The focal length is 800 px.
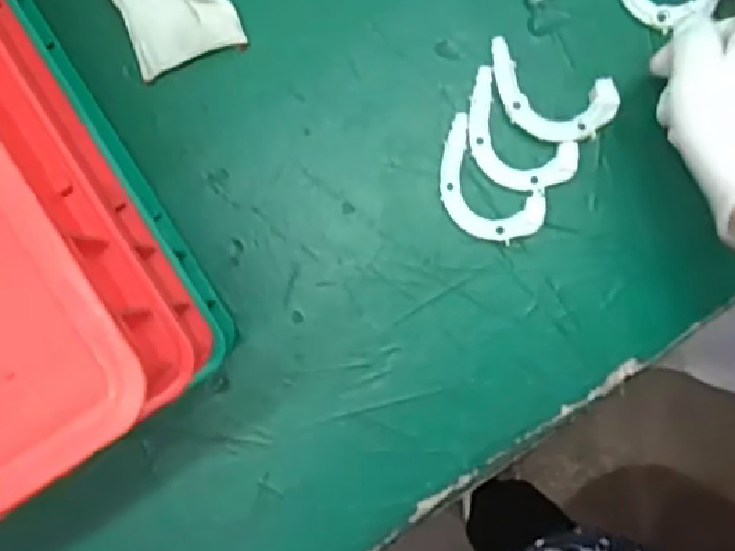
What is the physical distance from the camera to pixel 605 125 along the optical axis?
1.604 ft

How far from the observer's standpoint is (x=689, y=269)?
1.651 ft

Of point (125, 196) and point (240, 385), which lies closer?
point (125, 196)

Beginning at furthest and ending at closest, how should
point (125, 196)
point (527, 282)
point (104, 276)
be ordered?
point (527, 282)
point (125, 196)
point (104, 276)

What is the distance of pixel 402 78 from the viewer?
0.507 meters

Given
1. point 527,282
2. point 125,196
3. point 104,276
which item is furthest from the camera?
point 527,282

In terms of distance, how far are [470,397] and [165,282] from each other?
0.206m

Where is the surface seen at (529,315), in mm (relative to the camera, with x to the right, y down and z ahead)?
(100, 24, 503)

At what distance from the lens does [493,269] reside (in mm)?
503

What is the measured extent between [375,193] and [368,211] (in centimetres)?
1.2

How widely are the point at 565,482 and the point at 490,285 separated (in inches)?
34.22

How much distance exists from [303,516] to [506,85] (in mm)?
299

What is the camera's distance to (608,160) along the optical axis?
504 millimetres

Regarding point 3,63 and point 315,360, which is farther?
point 315,360

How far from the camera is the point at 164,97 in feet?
1.667

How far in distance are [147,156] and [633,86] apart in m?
0.309

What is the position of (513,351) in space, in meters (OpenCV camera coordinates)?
(0.090, 0.047, 0.505)

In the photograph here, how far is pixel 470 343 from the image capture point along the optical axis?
506 mm

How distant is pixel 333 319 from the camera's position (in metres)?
0.506

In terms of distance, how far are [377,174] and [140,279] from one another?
200 millimetres

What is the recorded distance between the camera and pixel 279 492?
0.511m

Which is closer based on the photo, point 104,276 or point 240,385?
point 104,276

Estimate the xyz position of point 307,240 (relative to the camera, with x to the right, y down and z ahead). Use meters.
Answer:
(-0.039, -0.022, 0.506)
